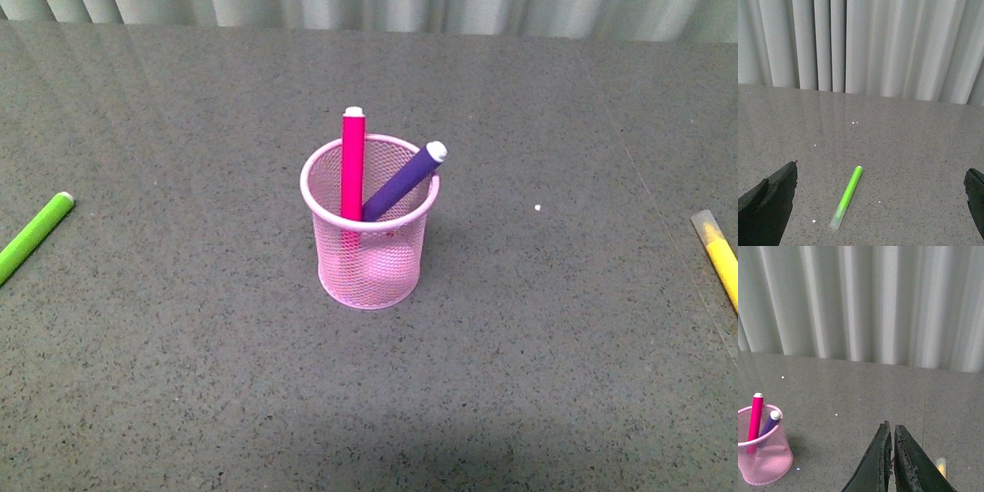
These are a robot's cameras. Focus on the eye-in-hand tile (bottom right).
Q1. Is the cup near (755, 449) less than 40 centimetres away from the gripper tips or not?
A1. Yes.

